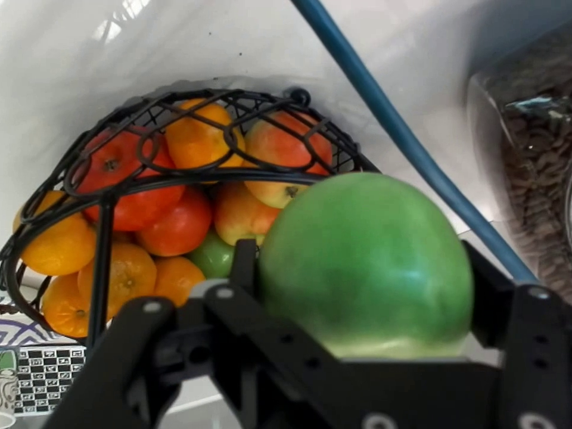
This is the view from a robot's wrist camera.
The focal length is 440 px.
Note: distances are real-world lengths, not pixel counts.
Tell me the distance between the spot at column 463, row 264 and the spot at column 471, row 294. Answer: Close to 0.4 inches.
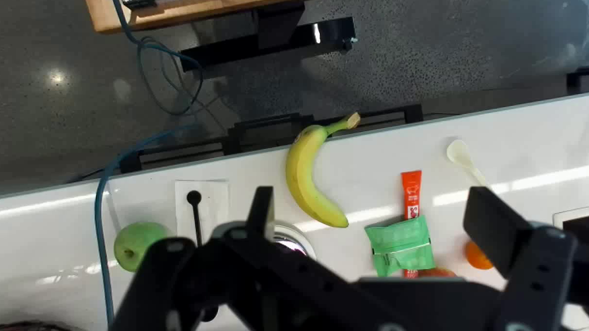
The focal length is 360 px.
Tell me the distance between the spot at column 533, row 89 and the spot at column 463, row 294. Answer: Close to 68.3 inches.
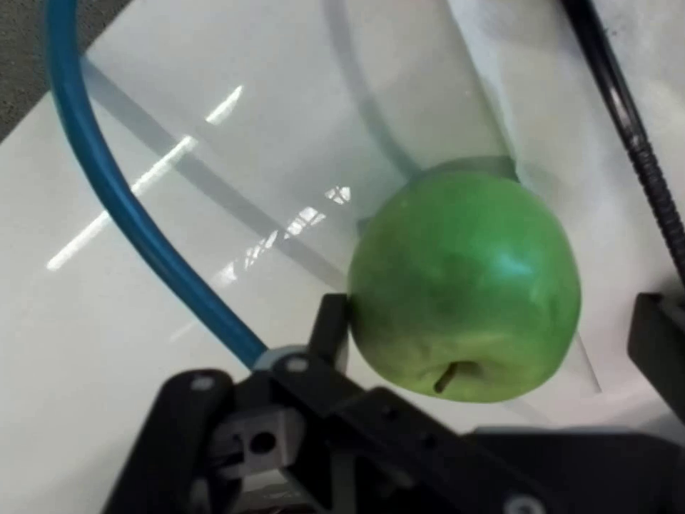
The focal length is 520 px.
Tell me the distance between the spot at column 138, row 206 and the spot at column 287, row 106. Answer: Close to 2.1 inches.
